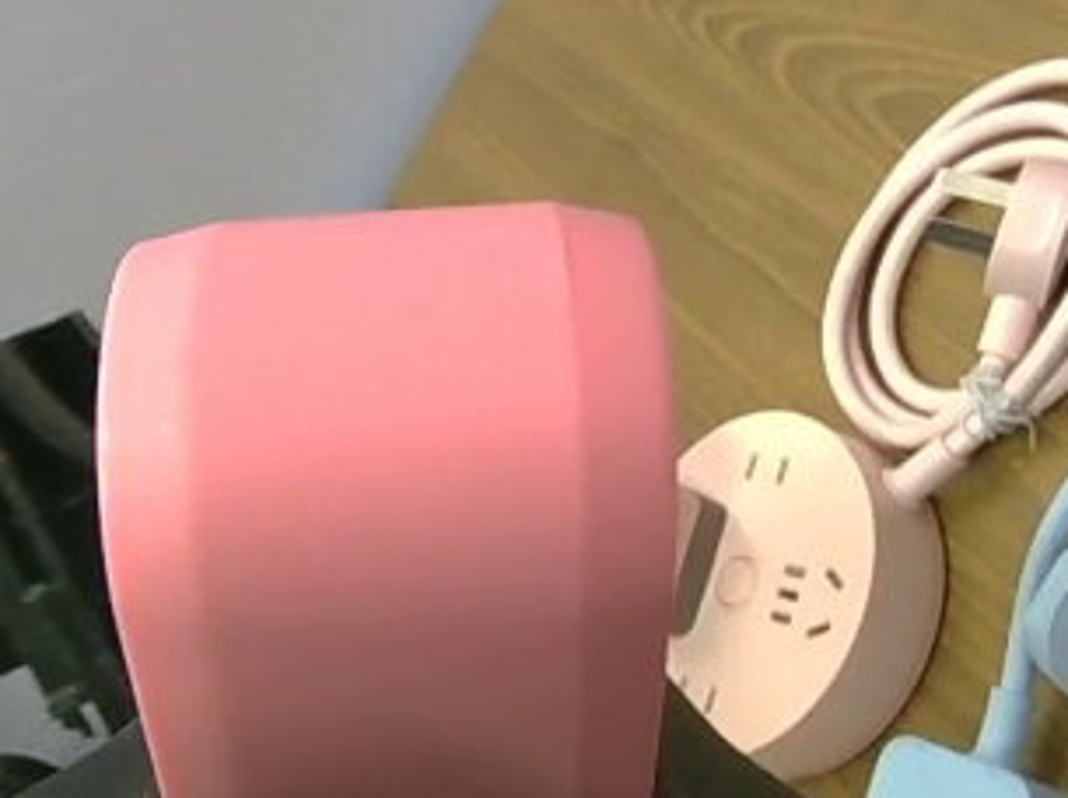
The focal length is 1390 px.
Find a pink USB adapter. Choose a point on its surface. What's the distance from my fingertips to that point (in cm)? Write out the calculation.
Where the fingertips would meet: pixel (434, 651), depth ≈ 14.9 cm
Pink USB adapter: pixel (386, 446), depth ≈ 7.4 cm
Forward = object depth - fingertip depth = 7.4 - 14.9 = -7.5 cm
Right of the fingertips ≈ 0.0 cm
Down from the fingertips ≈ -2.1 cm
Straight-line distance = √(forward² + right² + down²) = √((-7.5)² + 0.0² + (-2.1)²) = 7.8 cm
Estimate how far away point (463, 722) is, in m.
0.080
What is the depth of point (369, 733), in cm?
8.0
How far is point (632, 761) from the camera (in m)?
0.083
